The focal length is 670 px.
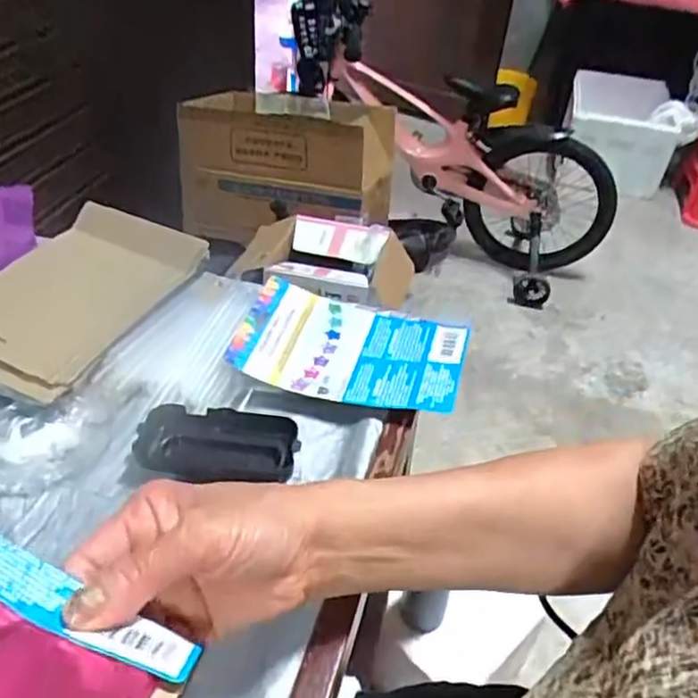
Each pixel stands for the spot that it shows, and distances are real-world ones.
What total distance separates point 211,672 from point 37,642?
0.122 m

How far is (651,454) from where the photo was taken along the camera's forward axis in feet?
1.250

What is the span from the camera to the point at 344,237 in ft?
5.154

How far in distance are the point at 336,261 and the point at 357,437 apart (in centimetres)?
103.7

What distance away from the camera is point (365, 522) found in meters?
0.343

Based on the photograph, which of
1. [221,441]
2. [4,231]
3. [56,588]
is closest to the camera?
[56,588]

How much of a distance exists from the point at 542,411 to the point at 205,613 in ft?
4.546

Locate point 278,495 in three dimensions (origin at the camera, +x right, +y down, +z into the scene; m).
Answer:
(-0.036, 0.075, 0.339)

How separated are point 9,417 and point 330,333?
0.254 meters

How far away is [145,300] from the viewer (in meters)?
0.647

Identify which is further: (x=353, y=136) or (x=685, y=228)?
(x=685, y=228)

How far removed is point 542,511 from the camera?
0.373 m

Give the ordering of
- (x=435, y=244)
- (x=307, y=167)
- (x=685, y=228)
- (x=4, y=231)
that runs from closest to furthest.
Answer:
(x=4, y=231) → (x=307, y=167) → (x=435, y=244) → (x=685, y=228)

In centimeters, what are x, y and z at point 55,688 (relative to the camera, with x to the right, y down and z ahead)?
(-11.2, 12.9, 25.3)

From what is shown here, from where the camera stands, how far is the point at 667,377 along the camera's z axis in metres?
1.717

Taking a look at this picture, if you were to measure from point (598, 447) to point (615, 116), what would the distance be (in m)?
2.616

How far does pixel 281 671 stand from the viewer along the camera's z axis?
0.356 m

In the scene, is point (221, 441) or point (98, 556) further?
point (221, 441)

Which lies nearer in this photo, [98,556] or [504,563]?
[98,556]

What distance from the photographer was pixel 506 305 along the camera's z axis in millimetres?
1885

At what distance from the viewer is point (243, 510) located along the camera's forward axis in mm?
321

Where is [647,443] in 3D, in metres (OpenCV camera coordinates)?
(0.179, 0.056, 0.399)

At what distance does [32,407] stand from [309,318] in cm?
22.4
